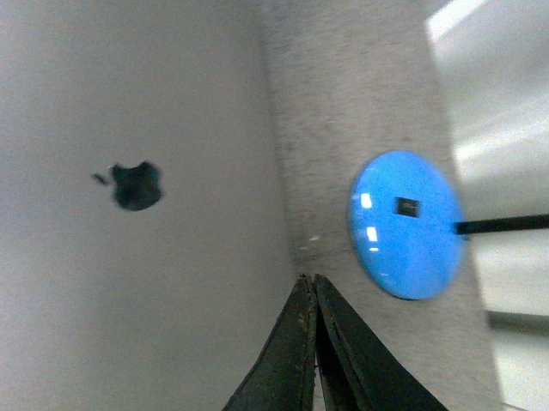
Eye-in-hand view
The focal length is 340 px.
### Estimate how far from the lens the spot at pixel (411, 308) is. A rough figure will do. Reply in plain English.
Depth: 31 cm.

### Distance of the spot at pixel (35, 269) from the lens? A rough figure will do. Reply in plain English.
Maybe 18 cm.

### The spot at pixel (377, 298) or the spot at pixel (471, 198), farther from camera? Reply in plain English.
It's the spot at pixel (471, 198).

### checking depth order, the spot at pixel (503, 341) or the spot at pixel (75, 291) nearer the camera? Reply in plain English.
The spot at pixel (75, 291) is the nearer one.

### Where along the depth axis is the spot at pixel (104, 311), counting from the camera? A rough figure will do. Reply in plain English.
Looks like 19 cm.

